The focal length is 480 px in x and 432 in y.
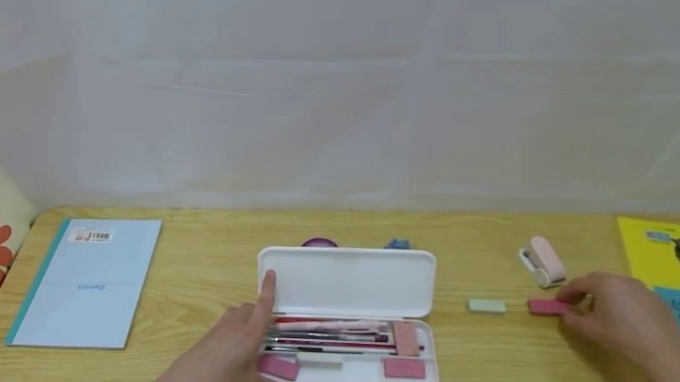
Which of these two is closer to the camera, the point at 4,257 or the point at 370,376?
the point at 370,376

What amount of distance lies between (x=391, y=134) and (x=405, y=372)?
311mm

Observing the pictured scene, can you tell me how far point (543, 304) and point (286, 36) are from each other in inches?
18.22

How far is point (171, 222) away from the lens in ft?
2.16

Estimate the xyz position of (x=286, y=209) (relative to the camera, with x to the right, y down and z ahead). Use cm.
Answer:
(-8.1, 3.1, 70.8)

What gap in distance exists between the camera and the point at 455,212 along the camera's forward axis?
0.72 meters

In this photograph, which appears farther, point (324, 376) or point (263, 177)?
point (263, 177)

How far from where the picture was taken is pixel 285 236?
0.67 metres

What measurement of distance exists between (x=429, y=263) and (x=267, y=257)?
0.617ft

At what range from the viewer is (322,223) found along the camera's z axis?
2.275 feet

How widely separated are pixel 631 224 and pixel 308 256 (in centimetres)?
46.1

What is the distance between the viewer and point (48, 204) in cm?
64.5

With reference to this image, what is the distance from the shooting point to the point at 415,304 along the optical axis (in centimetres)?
56.2

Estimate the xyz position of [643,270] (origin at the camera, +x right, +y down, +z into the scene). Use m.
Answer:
(0.376, 0.112, 0.638)

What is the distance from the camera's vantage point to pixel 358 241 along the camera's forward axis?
2.199ft

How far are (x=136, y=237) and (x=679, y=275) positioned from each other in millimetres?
704

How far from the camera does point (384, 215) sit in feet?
2.33

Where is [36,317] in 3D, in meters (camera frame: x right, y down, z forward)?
(-0.368, 0.168, 0.530)

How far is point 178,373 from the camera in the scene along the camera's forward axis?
413 mm

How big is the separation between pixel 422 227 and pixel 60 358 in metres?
0.50
